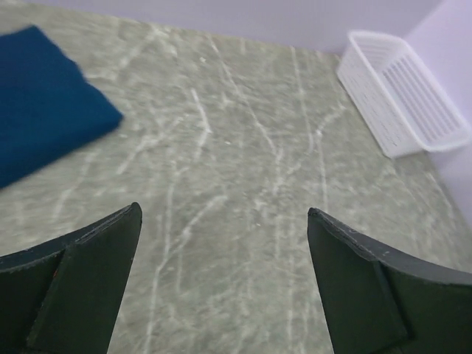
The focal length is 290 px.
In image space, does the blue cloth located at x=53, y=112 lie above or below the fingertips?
In the shot, the blue cloth located at x=53, y=112 is above the fingertips.
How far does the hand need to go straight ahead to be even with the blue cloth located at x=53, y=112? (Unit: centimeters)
24.1 cm along the approach axis.
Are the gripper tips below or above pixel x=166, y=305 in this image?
The gripper tips appear above pixel x=166, y=305 in the image.
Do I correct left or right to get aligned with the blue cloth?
That's left.
